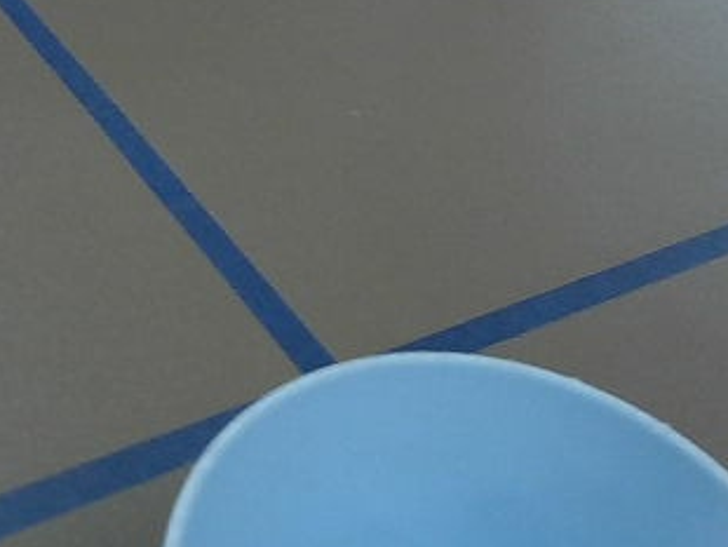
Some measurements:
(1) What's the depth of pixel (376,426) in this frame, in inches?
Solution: Around 6.1 inches.
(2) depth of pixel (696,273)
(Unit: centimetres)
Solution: Around 32.7 centimetres.
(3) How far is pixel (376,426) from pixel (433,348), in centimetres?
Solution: Around 12.8 centimetres.
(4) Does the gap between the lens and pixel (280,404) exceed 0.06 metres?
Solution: Yes.
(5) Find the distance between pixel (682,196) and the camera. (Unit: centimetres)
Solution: Around 36.0 centimetres.
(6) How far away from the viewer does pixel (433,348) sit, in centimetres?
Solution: Around 28.1 centimetres.
